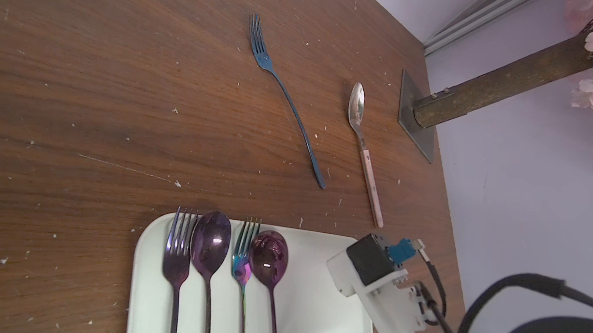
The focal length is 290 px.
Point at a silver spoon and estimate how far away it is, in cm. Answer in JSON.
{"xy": [364, 142], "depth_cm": 52.0}
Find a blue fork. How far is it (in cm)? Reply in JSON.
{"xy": [260, 53], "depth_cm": 40.1}
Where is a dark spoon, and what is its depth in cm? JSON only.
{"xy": [210, 243], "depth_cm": 27.5}
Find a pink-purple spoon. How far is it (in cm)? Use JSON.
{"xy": [268, 254], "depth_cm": 30.6}
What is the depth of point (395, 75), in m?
0.700
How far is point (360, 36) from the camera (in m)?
0.632
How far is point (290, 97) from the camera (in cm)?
40.9
